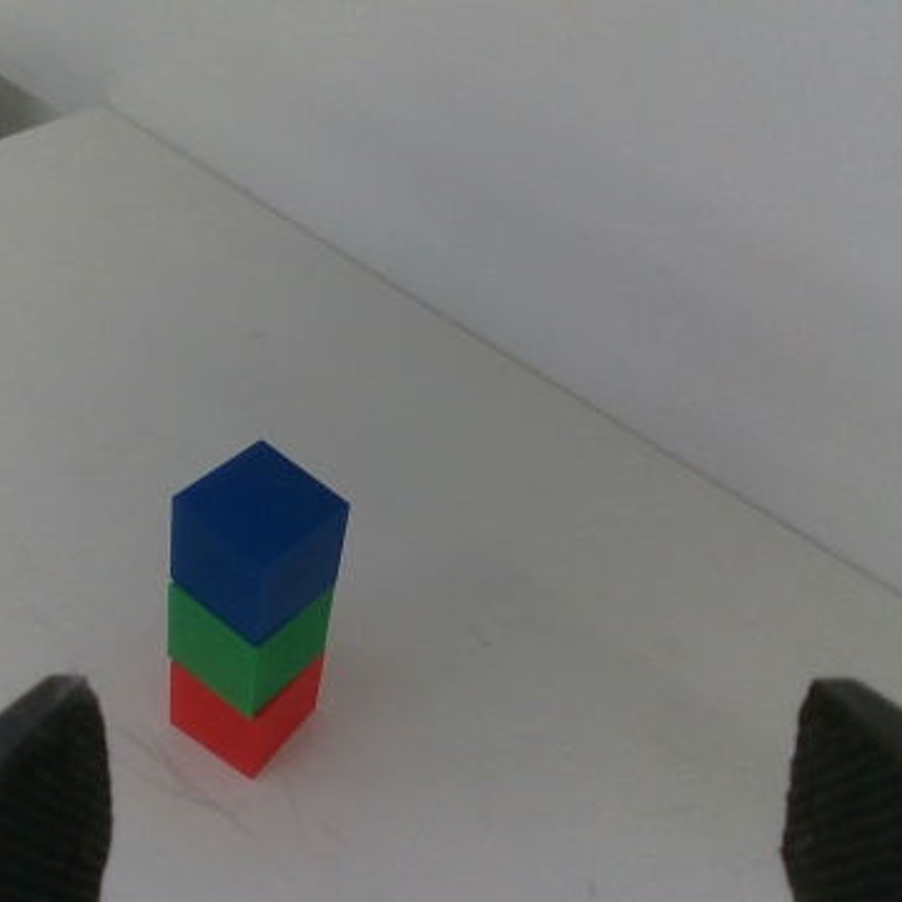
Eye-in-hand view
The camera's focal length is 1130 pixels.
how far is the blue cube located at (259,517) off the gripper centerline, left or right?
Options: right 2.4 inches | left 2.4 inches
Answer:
left 2.4 inches
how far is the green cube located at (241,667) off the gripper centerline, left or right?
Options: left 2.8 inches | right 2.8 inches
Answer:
left 2.8 inches
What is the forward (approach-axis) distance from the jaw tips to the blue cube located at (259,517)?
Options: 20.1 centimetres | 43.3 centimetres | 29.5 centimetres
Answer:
29.5 centimetres
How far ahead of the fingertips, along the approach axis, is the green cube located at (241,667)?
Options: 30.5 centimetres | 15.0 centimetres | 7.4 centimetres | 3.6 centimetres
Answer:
30.5 centimetres
